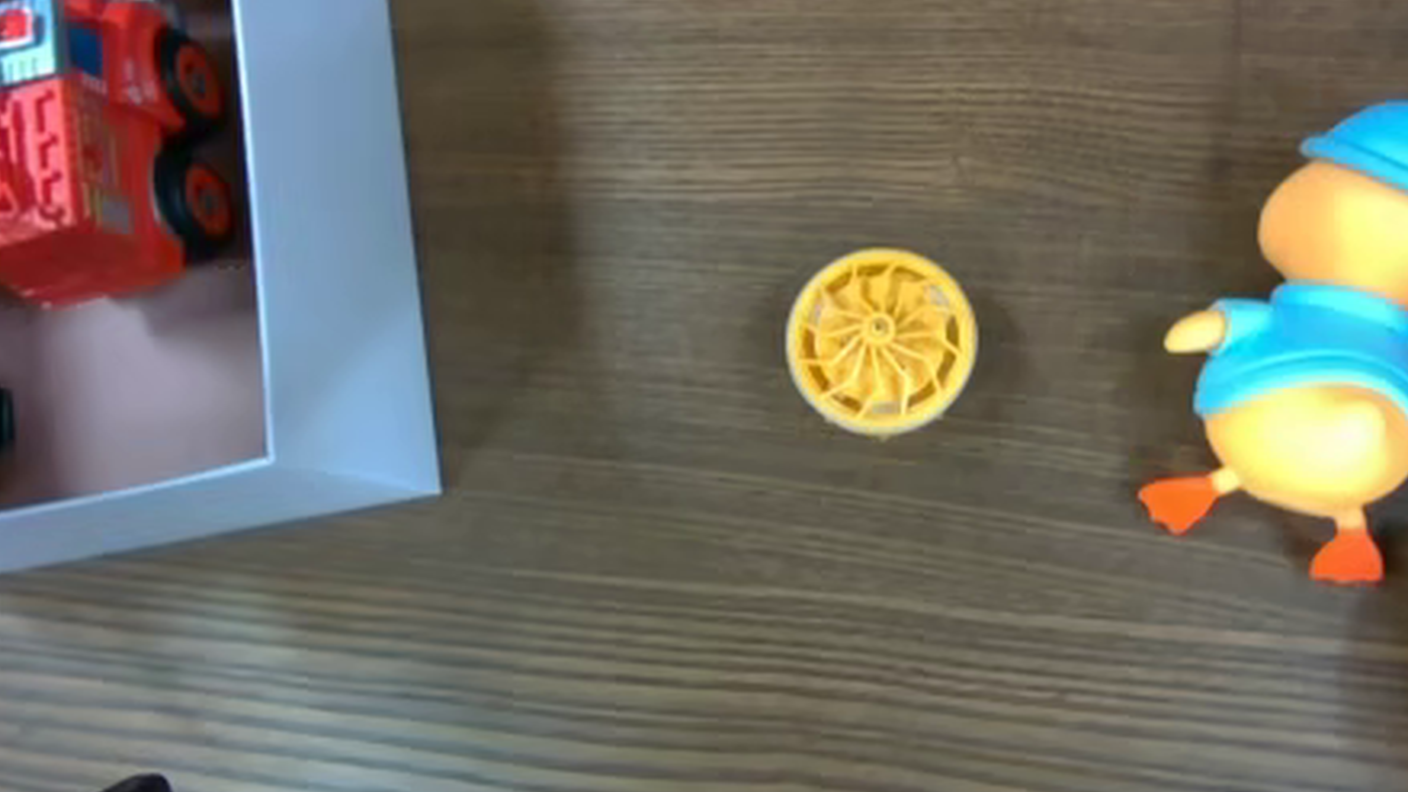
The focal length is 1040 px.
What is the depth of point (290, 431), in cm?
23.8
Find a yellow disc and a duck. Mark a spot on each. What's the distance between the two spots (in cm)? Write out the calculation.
Yellow disc: pixel (880, 341), depth ≈ 28.4 cm
Duck: pixel (1329, 402), depth ≈ 24.1 cm
Difference across the image ≈ 10.0 cm
Depth difference = 28.4 − 24.1 = 4.3 cm
Distance = √(difference across the image² + depth difference²) = √(10.0² + 4.3²) = 10.9 cm
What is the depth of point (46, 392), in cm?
35.9
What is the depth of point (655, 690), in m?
0.309
